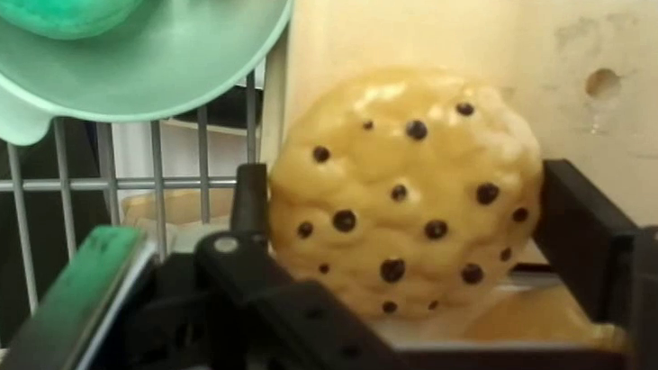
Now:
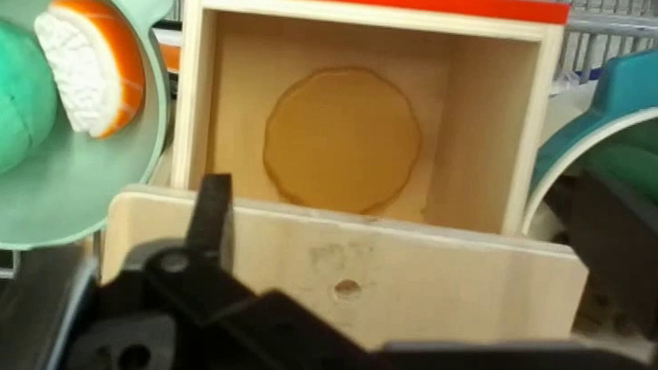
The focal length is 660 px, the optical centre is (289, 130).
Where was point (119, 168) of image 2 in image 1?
[232, 33]
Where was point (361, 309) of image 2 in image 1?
[618, 110]
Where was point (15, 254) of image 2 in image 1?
[110, 157]
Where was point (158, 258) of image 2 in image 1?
on the gripper
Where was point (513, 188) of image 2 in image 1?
out of view
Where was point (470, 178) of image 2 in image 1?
out of view
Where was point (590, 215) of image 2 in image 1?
on the gripper
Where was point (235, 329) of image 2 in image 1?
on the gripper
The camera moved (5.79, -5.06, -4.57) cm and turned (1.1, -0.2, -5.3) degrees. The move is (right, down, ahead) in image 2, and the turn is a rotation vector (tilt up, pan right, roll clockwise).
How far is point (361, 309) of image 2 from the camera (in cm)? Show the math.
Same point in image 1: (618, 110)
Lens distortion: small
Without the rotation = (618, 110) rotated by (-1.1, 0.2, 5.3) degrees = (621, 153)
Parallax in x = 621 − 361 = 260 px
Pixels from centre = 621 − 289 = 332 px
Depth = (focal length × move right − pixels from centre × move ahead) ÷ parallax = (660 × 5.79 − 332 × (-4.57)) ÷ 260 = (3821.4 − (-1517.24)) ÷ 260 = 5338.64 ÷ 260 = 20.5 cm
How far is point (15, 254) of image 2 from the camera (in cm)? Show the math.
Same point in image 1: (110, 157)
Lens distortion: small
Without the rotation = (110, 157) rotated by (-1.1, 0.2, 5.3) degrees = (110, 153)
Parallax in y = 153 − 254 = -101 px
Pixels from centre = 153 − 130 = 23 px
Depth = (focal length × move down − pixels from centre × move ahead) ÷ parallax = (660 × (-5.06) − 23 × (-4.57)) ÷ (-101) = (-3339.6 − (-105.11)) ÷ (-101) = -3234.49 ÷ (-101) = 32.0 cm
